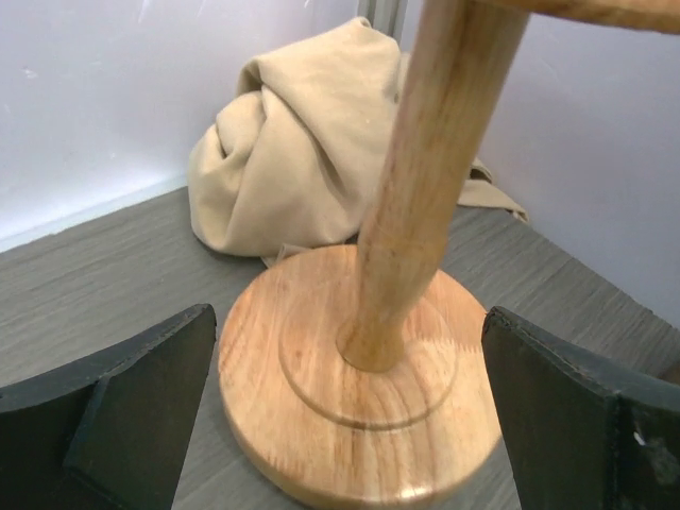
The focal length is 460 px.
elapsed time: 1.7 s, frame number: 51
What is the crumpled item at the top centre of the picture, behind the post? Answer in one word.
Cloth
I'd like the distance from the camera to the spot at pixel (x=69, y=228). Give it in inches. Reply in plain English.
Depth: 12.1 inches.
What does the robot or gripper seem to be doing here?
It seems to be reaching toward a wooden stand, perhaps to grasp it.
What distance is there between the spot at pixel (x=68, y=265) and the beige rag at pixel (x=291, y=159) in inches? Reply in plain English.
That's roughly 6.0 inches.
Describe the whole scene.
A light wooden stand with a round base and an upright post is on a grey wood-grain surface, between two dark gripper fingers. A crumpled beige cloth lies behind it, near where two pale walls meet.
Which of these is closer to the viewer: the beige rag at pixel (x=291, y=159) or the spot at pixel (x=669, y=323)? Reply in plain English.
That's the beige rag at pixel (x=291, y=159).
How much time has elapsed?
1.7 seconds
